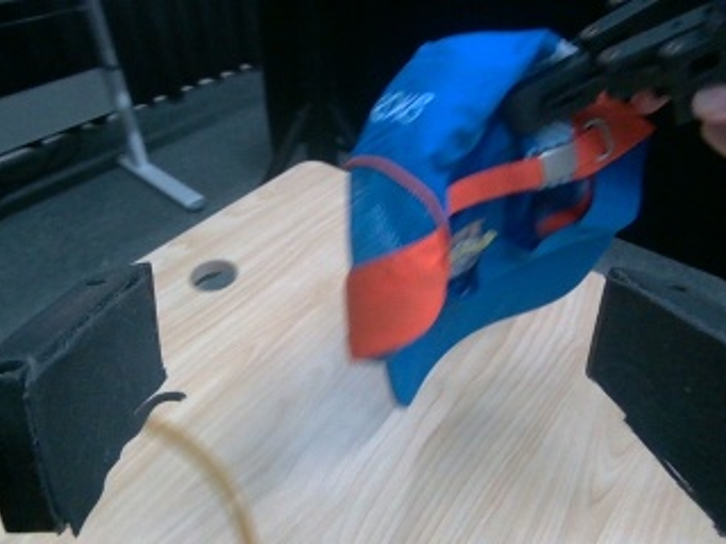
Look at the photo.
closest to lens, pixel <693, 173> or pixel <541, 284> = pixel <541, 284>
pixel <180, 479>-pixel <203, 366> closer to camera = pixel <180, 479>
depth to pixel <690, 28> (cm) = 19.5
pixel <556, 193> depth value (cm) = 27.0
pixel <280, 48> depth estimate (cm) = 145.5
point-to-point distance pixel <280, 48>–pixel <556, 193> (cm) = 138.6
